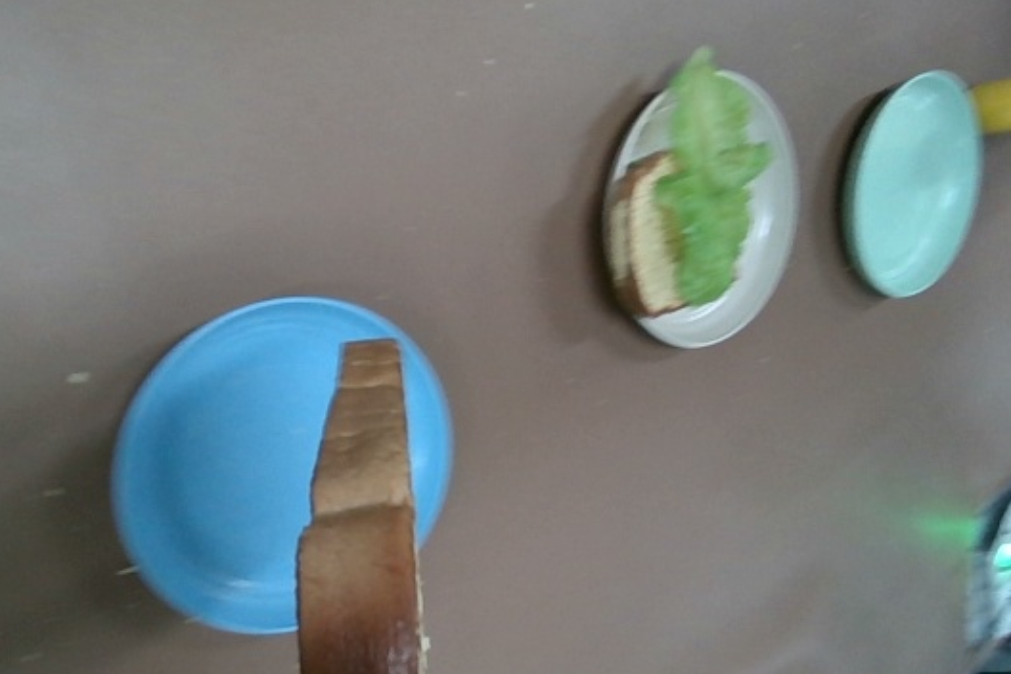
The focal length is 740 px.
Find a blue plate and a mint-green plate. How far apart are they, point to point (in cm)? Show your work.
Blue plate: pixel (223, 426), depth ≈ 41.6 cm
Mint-green plate: pixel (918, 157), depth ≈ 69.8 cm
Gap in the image plane ≈ 63.5 cm
Depth gap = 69.8 − 41.6 = 28.2 cm
Straight-line distance = √(gap in the image plane² + depth gap²) = √(63.5² + 28.2²) = 69.5 cm
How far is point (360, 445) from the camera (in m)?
0.141
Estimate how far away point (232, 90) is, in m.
0.389
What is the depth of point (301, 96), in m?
0.407
